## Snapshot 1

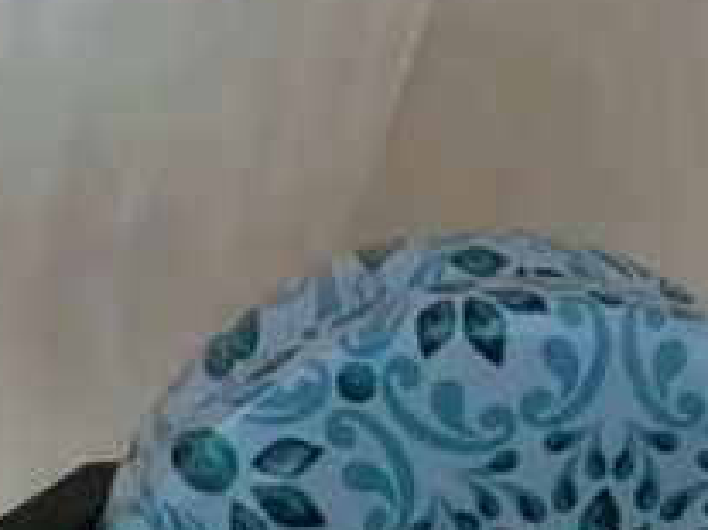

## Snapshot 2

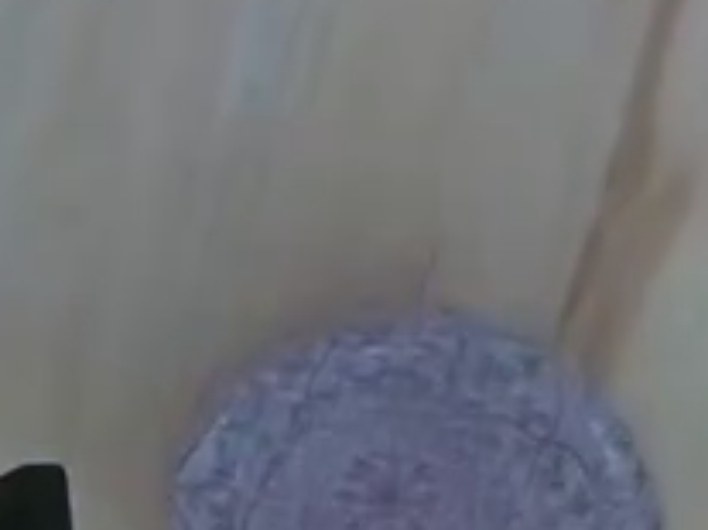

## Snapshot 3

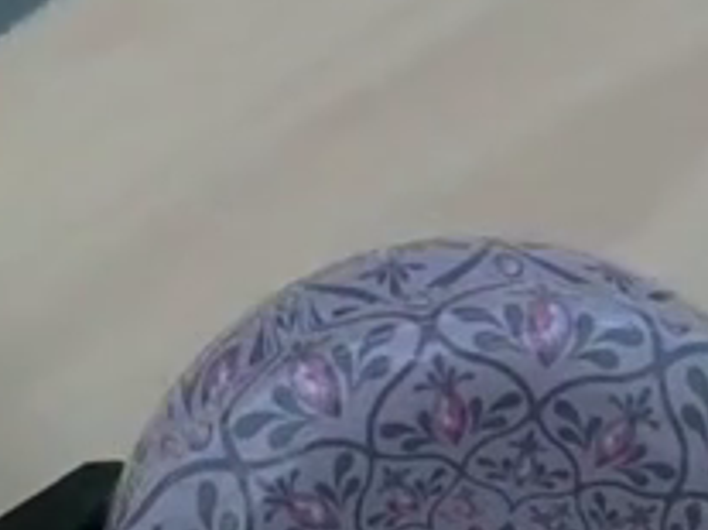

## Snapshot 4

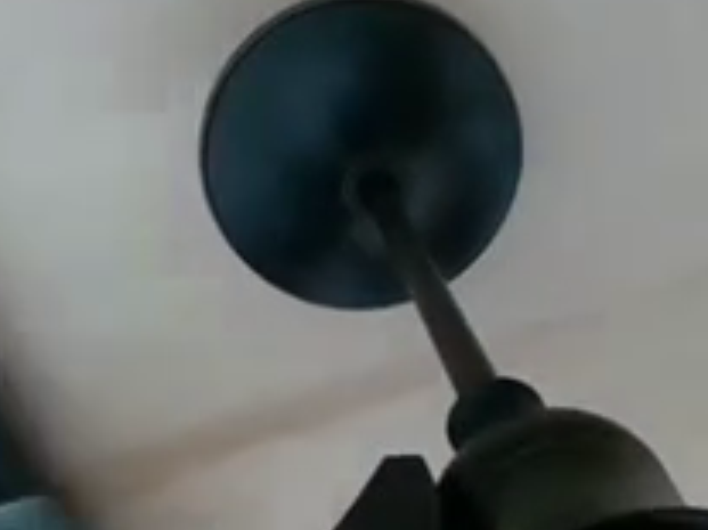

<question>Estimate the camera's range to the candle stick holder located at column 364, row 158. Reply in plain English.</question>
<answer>222mm from the camera.</answer>
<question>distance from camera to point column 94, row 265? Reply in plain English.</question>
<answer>About 285mm.</answer>
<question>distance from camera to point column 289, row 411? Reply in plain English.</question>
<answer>It's roughly 302mm from the lens.</answer>
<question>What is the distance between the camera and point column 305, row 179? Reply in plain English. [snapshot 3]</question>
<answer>Maybe 229mm.</answer>
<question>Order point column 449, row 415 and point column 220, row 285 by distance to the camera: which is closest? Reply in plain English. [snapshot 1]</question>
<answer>Point column 449, row 415, I think.</answer>
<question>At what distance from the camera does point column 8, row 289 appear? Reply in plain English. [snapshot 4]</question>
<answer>Depth: 287mm.</answer>
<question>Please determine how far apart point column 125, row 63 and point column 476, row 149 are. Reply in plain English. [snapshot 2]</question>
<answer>The distance is about 52mm.</answer>
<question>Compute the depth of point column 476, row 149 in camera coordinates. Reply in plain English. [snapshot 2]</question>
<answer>Somewhere near 164mm.</answer>
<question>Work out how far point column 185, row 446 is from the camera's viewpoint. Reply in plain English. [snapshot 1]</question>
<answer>Roughly 72mm from the viewpoint.</answer>
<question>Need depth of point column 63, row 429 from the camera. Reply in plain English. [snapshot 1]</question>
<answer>Approximately 135mm.</answer>
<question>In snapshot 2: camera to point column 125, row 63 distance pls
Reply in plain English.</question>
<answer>158mm from the camera.</answer>
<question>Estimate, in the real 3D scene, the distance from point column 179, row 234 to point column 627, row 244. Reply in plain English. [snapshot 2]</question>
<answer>Somewhere around 67mm.</answer>
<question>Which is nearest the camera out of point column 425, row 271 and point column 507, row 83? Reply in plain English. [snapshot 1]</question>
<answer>Point column 425, row 271 is the nearer one.</answer>
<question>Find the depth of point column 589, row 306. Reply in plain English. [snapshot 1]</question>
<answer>Roughly 70mm.</answer>
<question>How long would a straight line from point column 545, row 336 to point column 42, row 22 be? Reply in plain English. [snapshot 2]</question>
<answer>About 86mm.</answer>
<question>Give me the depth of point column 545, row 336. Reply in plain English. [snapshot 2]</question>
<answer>Depth: 167mm.</answer>
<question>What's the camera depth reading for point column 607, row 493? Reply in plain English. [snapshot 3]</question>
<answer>70mm or so.</answer>
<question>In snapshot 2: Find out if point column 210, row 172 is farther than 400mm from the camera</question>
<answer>No</answer>
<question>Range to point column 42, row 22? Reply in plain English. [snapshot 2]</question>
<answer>About 157mm from the camera.</answer>
